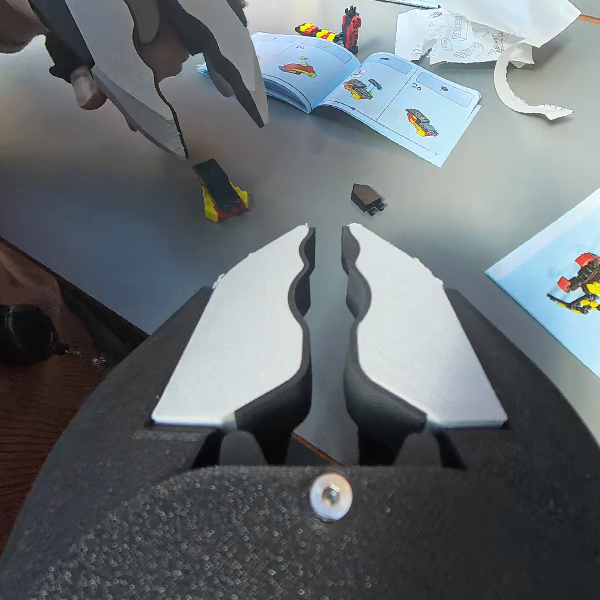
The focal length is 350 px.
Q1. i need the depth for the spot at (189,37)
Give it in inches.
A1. 7.7 in.

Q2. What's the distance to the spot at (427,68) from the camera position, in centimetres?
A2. 32.3 cm.

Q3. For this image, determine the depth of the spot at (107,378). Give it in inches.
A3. 3.0 in.

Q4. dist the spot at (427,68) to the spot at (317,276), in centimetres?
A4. 27.8 cm.

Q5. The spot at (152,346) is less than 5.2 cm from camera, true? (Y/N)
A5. N.

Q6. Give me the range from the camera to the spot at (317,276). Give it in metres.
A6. 0.219 m.

